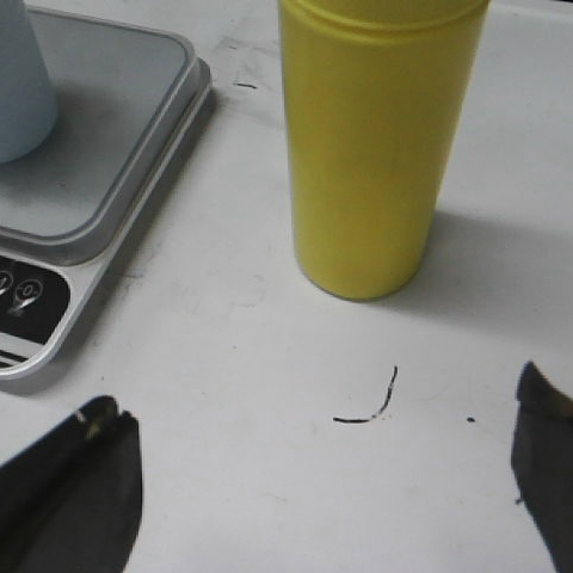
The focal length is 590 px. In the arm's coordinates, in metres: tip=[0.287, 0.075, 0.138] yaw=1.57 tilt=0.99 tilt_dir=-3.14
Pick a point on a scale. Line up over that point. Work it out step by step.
Scale: at (29, 229)
Where the gripper would land: (330, 559)
Error right in the image ≈ -0.127 m
Error up in the image ≈ 0.125 m
Image right, in the arm's axes = (cos(yaw), sin(yaw)) = (cos(1.57), sin(1.57)) = (0.001, 1.000)
Image up, in the arm's axes = (-sin(yaw), cos(yaw)) = (-1.000, 0.001)
Move = error right · image right + error up · image up = -0.127 · (0.001, 1.000) + 0.125 · (-1.000, 0.001) = (-0.125, -0.127) m
Target = tip + move = (0.287, 0.075) + (-0.125, -0.127) = (0.162, -0.052) m
Length of the move = √((-0.125)² + (-0.127)²) = 0.178 m
Lined up to begin with (within 0.02 m)? 0.178 ≥ 0.02, so no
